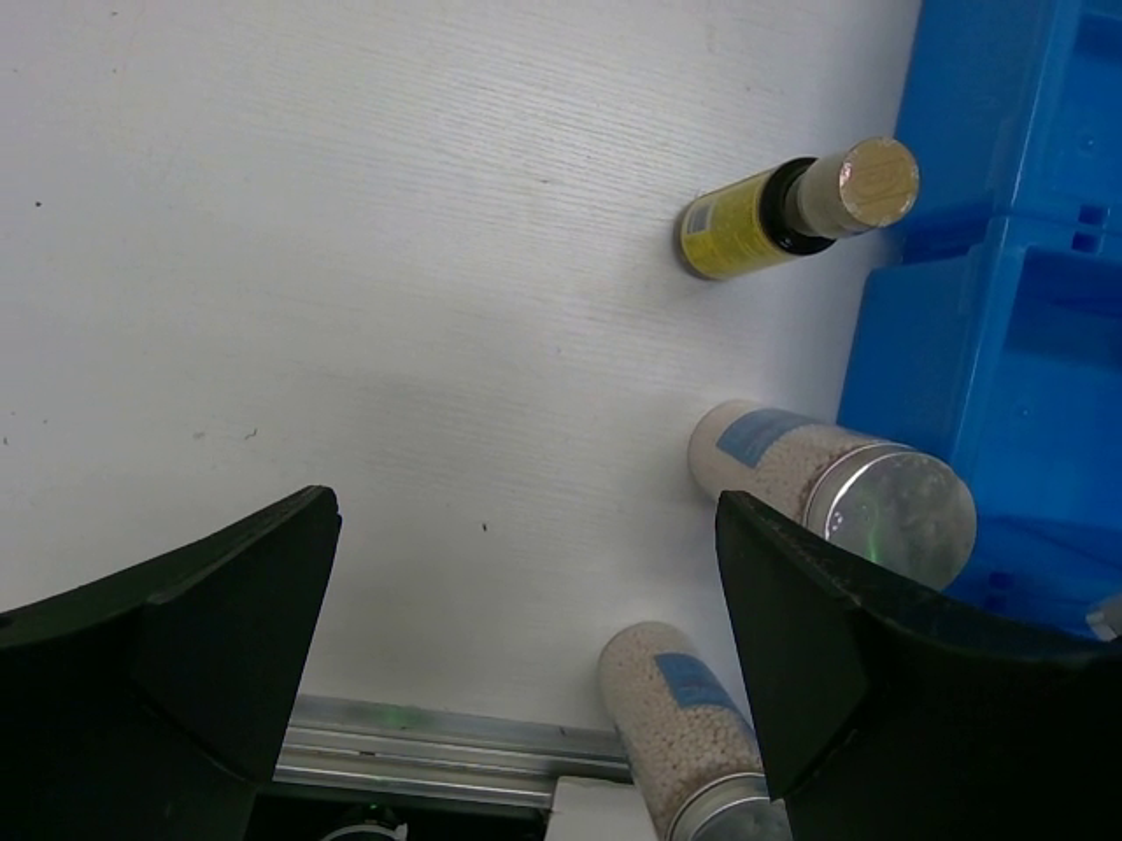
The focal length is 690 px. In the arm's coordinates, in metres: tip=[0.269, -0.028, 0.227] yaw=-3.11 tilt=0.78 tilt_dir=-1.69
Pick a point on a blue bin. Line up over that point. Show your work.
Blue bin: pixel (1010, 114)
Where the gripper would land: (479, 413)
Gap right in the image ≈ 0.209 m
Gap up in the image ≈ 0.127 m
Image right, in the arm's axes = (cos(yaw), sin(yaw)) = (cos(-3.11), sin(-3.11)) = (-1.000, -0.032)
Image up, in the arm's axes = (-sin(yaw), cos(yaw)) = (0.032, -1.000)
Move = gap right · image right + gap up · image up = 0.209 · (-1.000, -0.032) + 0.127 · (0.032, -1.000) = (-0.205, -0.134) m
Goal = tip + move = (0.269, -0.028) + (-0.205, -0.134) = (0.064, -0.162) m
Distance to move = √((-0.205)² + (-0.134)²) = 0.245 m
Lined up before the move (within 0.02 m)? 0.245 ≥ 0.02, so no
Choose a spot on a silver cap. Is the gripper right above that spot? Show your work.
Silver cap: pixel (886, 503)
Where the gripper would land: (479, 413)
Gap right in the image ≈ 0.132 m
Gap up in the image ≈ -0.019 m
Image right, in the arm's axes = (cos(yaw), sin(yaw)) = (cos(-3.11), sin(-3.11)) = (-1.000, -0.032)
Image up, in the arm's axes = (-sin(yaw), cos(yaw)) = (0.032, -1.000)
Move = gap right · image right + gap up · image up = 0.132 · (-1.000, -0.032) + (-0.019) · (0.032, -1.000) = (-0.133, 0.015) m
Goal = tip + move = (0.269, -0.028) + (-0.133, 0.015) = (0.136, -0.013) m
Distance to move = √((-0.133)² + 0.015²) = 0.134 m
Lined up (within 0.02 m)? 0.134 ≥ 0.02, so no
